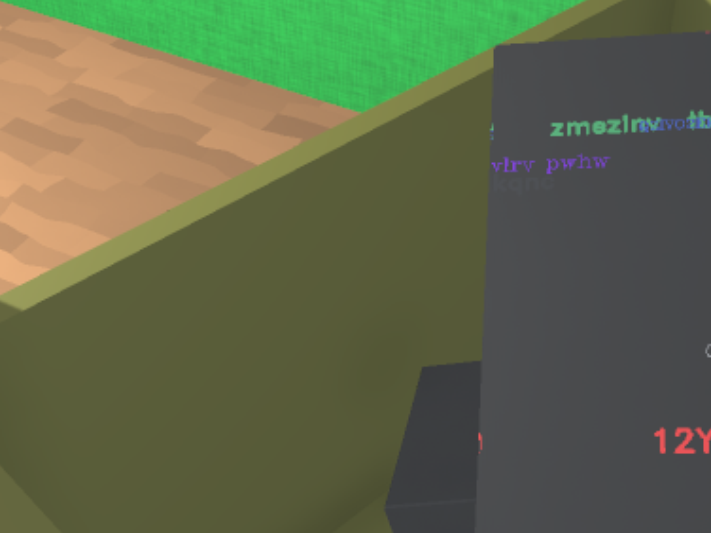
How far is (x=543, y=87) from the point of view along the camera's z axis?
40.6cm

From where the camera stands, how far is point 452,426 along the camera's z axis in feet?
1.519

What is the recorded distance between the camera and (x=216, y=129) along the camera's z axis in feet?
2.755

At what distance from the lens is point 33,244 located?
0.747m

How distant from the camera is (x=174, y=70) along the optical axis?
35.50 inches

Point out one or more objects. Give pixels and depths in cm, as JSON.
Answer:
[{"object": "book", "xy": [710, 346], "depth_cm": 35.4}]

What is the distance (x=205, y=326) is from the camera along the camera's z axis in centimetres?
43.3
